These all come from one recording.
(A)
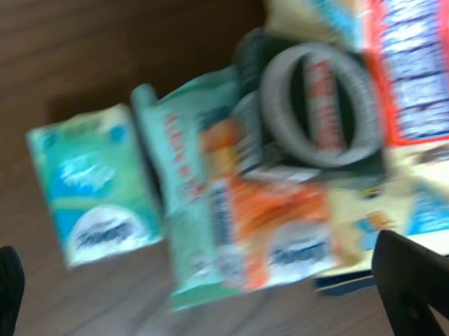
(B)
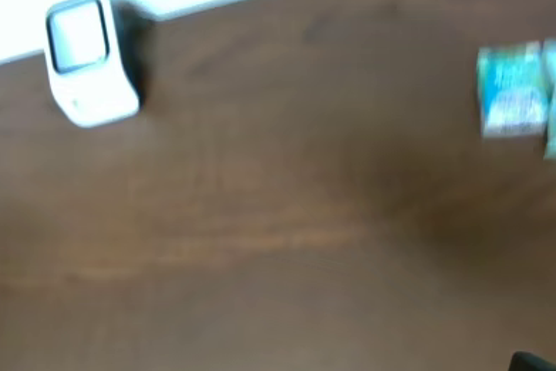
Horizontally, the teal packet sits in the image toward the right.
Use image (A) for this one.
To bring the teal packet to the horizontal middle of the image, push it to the right.
